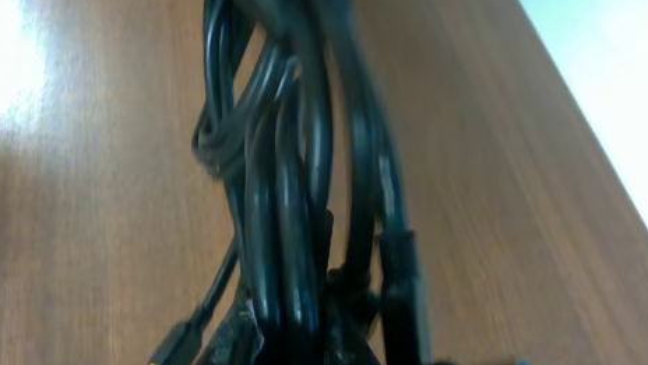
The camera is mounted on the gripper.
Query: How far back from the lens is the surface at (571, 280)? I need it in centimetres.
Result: About 50.2 centimetres from the camera.
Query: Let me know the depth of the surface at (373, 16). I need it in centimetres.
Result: I'd say 60.2 centimetres.
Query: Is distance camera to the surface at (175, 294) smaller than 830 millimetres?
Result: Yes
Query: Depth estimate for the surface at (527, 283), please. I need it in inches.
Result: I'd estimate 19.2 inches.
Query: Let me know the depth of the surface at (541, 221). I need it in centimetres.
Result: 52.5 centimetres or so.
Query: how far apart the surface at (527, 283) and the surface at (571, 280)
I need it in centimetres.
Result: It's about 5.5 centimetres.
